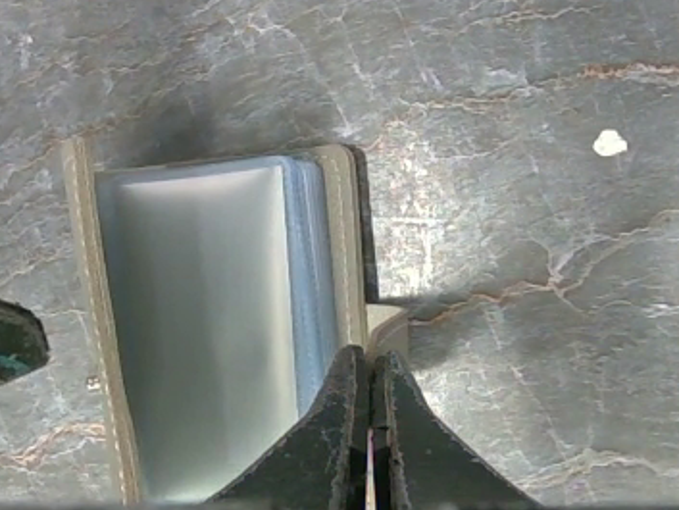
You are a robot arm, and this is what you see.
What's the 3D distance the spot at pixel x=610, y=0 to the pale cards located at x=202, y=301?
[A] 65mm [B] 18mm [C] 125mm [D] 34mm
C
What's the range from the camera to the open holder located at x=118, y=397?
[A] 220mm [B] 884mm [C] 441mm
A
From where this photo was taken, how far away is the pale cards located at x=202, y=301?
[A] 450mm [B] 303mm [C] 204mm
C
the depth at the spot at pixel x=387, y=149?
[A] 195mm [B] 426mm [C] 630mm [D] 288mm
A
Tell me the distance from the viewpoint to the spot at pixel x=629, y=39.
[A] 98mm [B] 499mm [C] 290mm [D] 169mm
D
